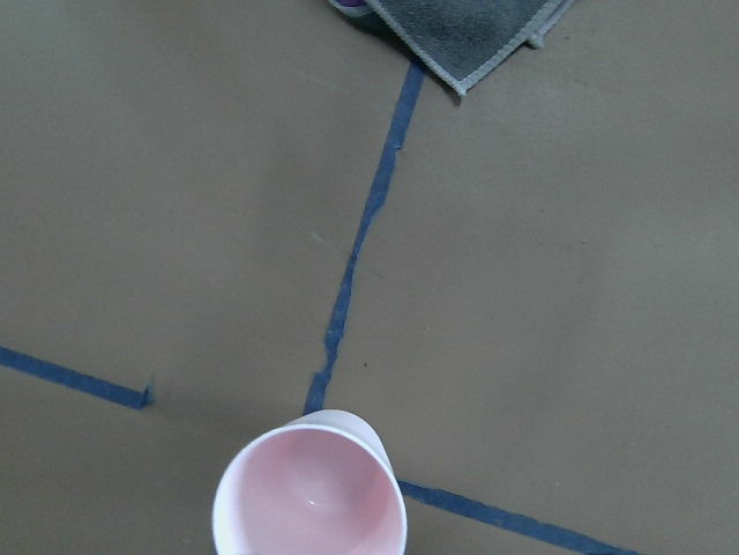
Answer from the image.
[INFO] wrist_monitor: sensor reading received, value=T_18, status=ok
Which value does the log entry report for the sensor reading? The log entry reports the value T_18.
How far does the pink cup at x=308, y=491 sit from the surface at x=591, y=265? 195mm
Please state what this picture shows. The picture shows a pale pink cup and part of a grey cloth on a brown surface marked with strips of blue tape.
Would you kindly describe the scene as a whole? A plain brown surface is viewed from above, with strips of blue tape running across it. A pale pink cup lies near the bottom edge with its open rim visible, and a grey cloth with a lighter border enters from the top. A small bit of purple is visible beside the cloth.
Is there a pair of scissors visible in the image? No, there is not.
